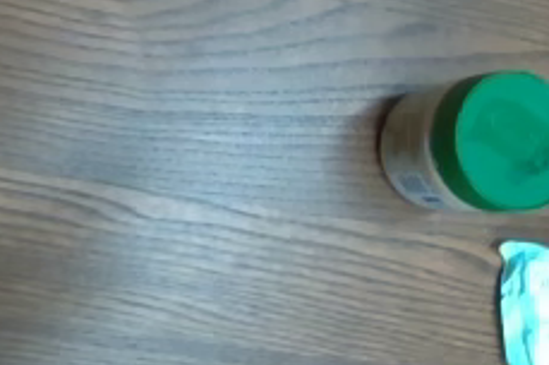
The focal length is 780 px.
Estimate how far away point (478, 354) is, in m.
0.43
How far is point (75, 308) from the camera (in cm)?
38.9
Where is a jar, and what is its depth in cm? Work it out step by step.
Location: (483, 135)
Edge pixels: (480, 78), (480, 210)
Span in the image = 210 − 78 = 132 px
Real span ≈ 6.0 cm
Distance from the camera = focal length × real span ÷ span in the image = 780 × 6.0 ÷ 132 = 35.5 cm
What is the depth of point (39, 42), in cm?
39.9
